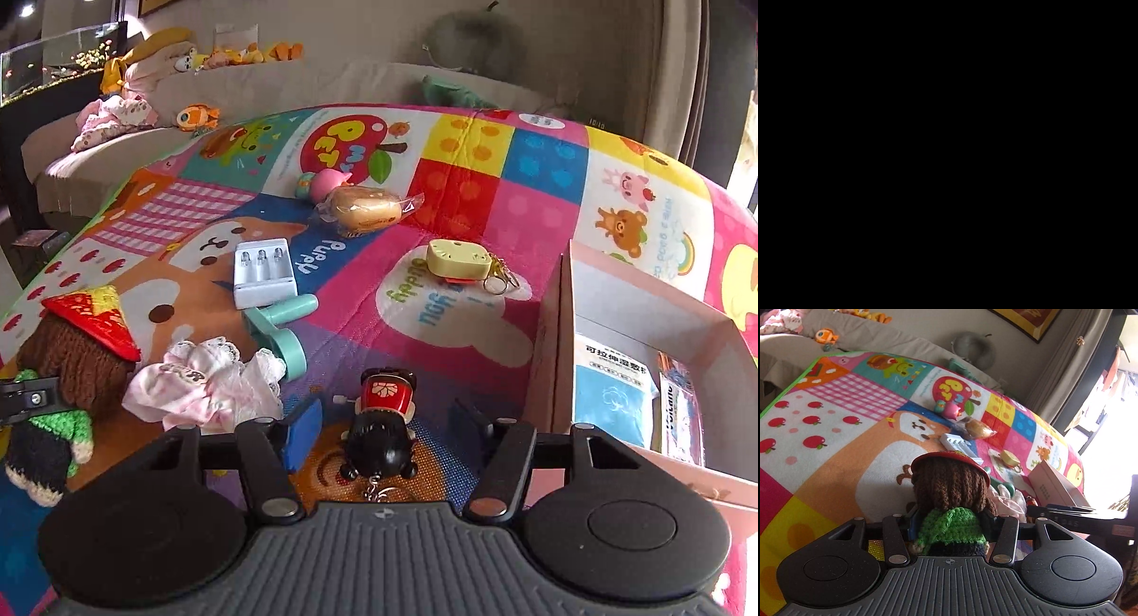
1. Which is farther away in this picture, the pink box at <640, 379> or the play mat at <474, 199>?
The play mat
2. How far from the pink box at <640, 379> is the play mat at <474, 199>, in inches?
10.9 inches
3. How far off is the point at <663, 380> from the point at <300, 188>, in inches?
16.8 inches
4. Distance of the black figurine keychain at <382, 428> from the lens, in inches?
6.1 inches
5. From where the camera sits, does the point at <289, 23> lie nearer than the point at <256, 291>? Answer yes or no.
No
